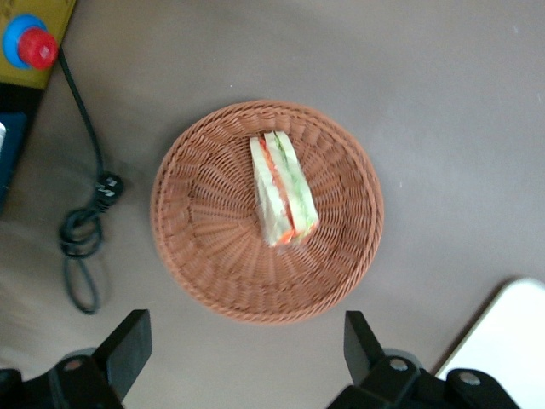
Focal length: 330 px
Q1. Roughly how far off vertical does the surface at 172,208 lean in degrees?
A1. 35

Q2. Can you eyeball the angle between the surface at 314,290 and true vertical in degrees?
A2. 32

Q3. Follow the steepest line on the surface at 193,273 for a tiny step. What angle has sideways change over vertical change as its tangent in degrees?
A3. 37

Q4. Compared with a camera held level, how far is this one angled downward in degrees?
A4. 77

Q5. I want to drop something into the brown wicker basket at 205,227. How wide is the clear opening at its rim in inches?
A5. 10.8

